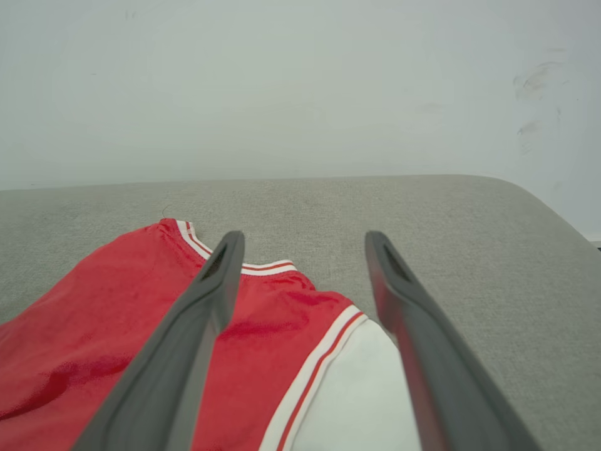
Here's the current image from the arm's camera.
Query: farther from camera: the spot at pixel (384,180) or the spot at pixel (224,294)?
Result: The spot at pixel (384,180).
Query: What's the camera's distance to the spot at pixel (356,369) in inches?
Result: 8.8 inches.
Query: Estimate the camera's range to the spot at pixel (538,283). Report lengths in inches.
Result: 11.6 inches.
Query: is the spot at pixel (134,121) nearer to camera compared to the spot at pixel (159,37)
(Y/N)
Result: N.
Query: How far back from the lens is the spot at pixel (211,56) in inches?
Result: 21.5 inches.
